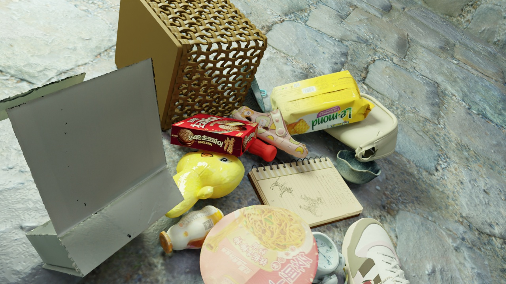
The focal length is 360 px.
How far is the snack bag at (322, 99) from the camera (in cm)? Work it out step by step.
Endpoints: (272, 109), (359, 89)
True size ~ 22.5 cm
Size in pixels = sqrt((359 - 272)**2 + (109 - 89)**2) = 89 px
Distance = focal length * true size / size in pixels = 360 * 22.5 / 89 = 91.0 cm
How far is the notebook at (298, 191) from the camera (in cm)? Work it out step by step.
Endpoints: (248, 173), (362, 209)
True size ~ 26.0 cm
Size in pixels = sqrt((362 - 248)**2 + (209 - 173)**2) = 120 px
Distance = focal length * true size / size in pixels = 360 * 26.0 / 120 = 78.0 cm
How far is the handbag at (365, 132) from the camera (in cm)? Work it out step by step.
Endpoints: (324, 130), (397, 120)
True size ~ 19.1 cm
Size in pixels = sqrt((397 - 324)**2 + (130 - 120)**2) = 74 px
Distance = focal length * true size / size in pixels = 360 * 19.1 / 74 = 92.9 cm
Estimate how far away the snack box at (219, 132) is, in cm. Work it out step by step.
Endpoints: (172, 124), (254, 140)
True size ~ 16.6 cm
Size in pixels = sqrt((254 - 172)**2 + (140 - 124)**2) = 84 px
Distance = focal length * true size / size in pixels = 360 * 16.6 / 84 = 71.1 cm
